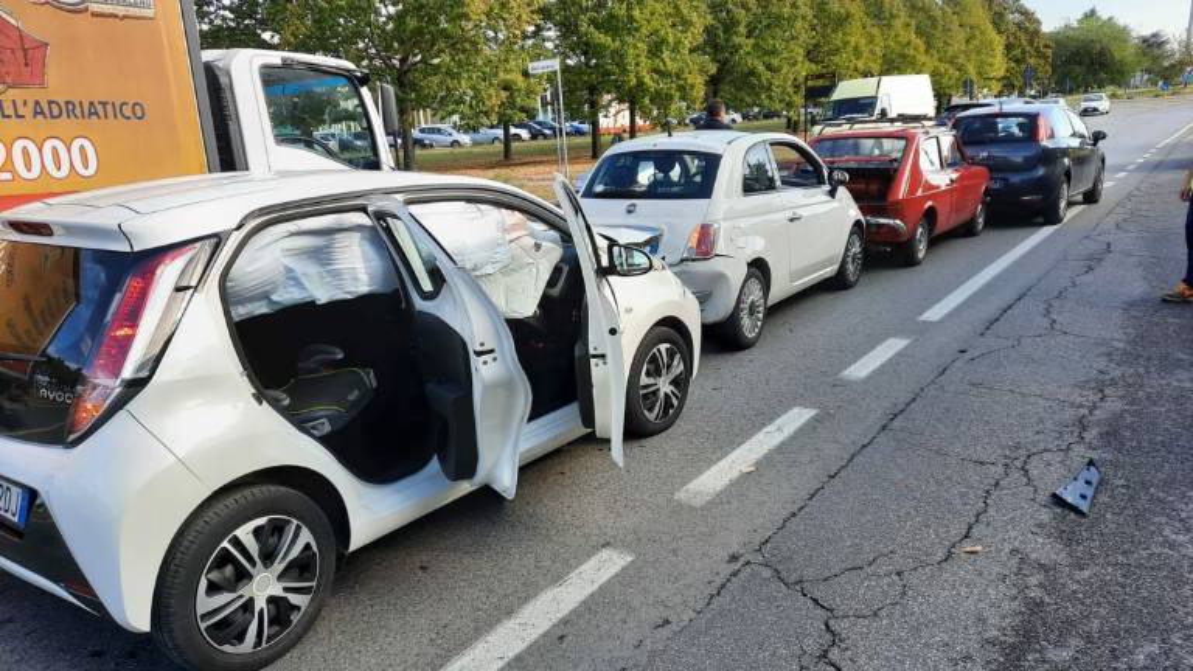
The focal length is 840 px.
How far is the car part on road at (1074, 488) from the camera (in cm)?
394.5
